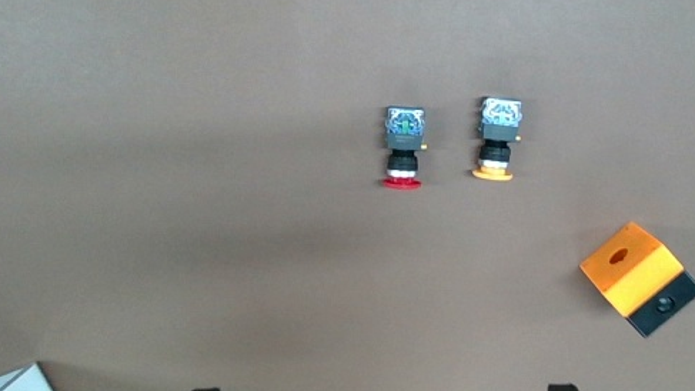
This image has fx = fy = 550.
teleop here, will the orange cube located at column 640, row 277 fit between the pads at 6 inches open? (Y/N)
Y
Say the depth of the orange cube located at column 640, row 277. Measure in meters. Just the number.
0.505
